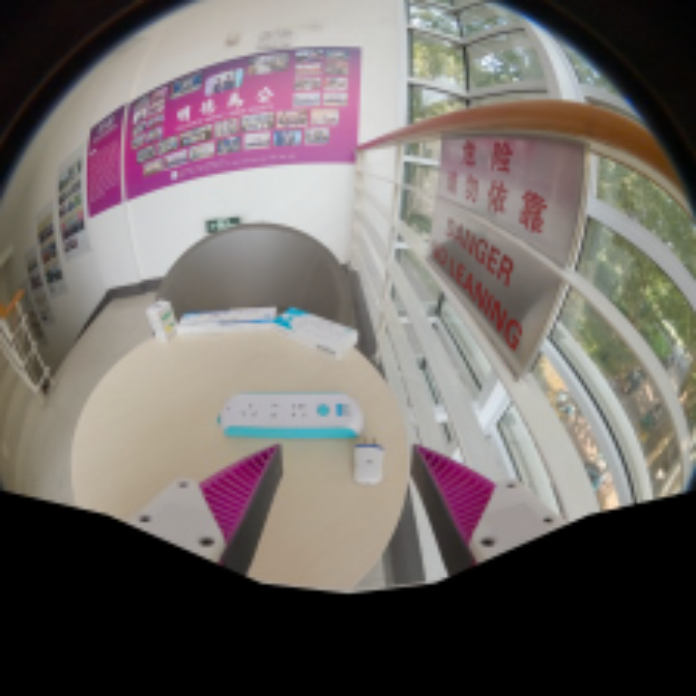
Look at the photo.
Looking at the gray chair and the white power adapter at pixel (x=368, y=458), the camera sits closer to the white power adapter.
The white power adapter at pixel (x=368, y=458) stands 0.6 inches high.
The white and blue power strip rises 1.3 inches from the work surface.
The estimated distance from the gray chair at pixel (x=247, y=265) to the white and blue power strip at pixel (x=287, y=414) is 35.6 inches.
